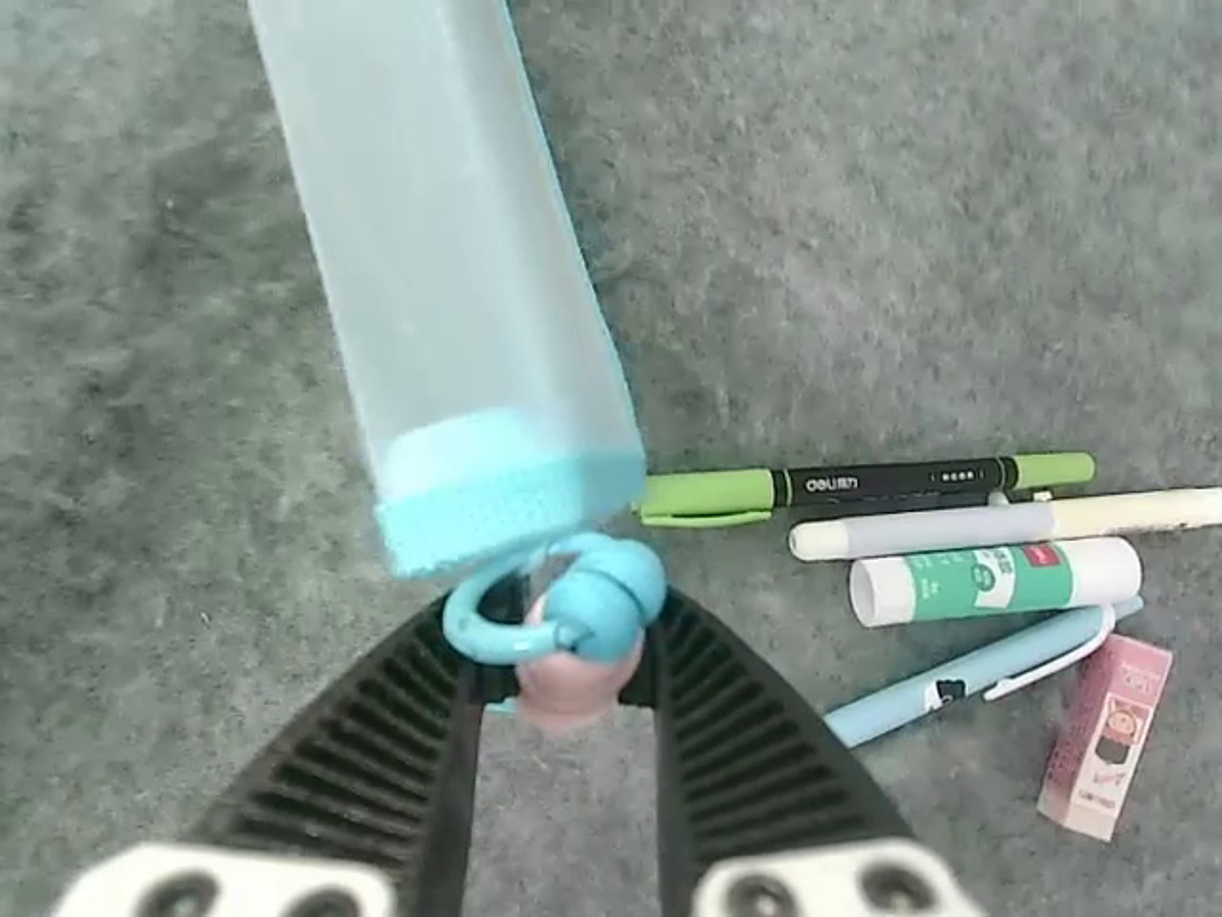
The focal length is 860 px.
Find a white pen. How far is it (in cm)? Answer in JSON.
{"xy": [1012, 520], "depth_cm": 26.0}
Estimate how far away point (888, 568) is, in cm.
25.4
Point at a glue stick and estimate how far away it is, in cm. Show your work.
Pixel: (993, 579)
Endpoints: (849, 594), (1142, 568)
Apparent size = √((1142 - 849)² + (594 - 568)²) = 294 px
True size ≈ 8.7 cm
Depth = focal length × true size / apparent size = 860 × 8.7 / 294 = 25.4 cm
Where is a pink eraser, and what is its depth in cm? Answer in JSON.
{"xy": [1104, 736], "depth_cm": 25.8}
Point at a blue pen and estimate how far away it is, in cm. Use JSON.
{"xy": [963, 669], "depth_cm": 26.0}
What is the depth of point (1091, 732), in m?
0.259
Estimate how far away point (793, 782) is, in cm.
9.1
